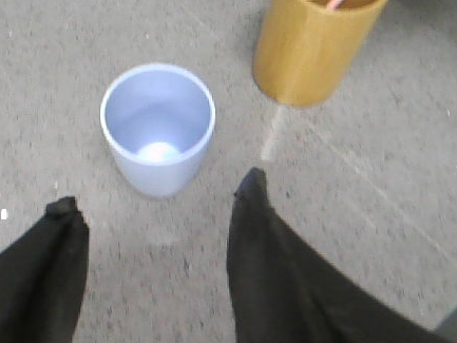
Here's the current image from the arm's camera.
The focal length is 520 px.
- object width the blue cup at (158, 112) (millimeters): 74
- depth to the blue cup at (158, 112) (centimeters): 41
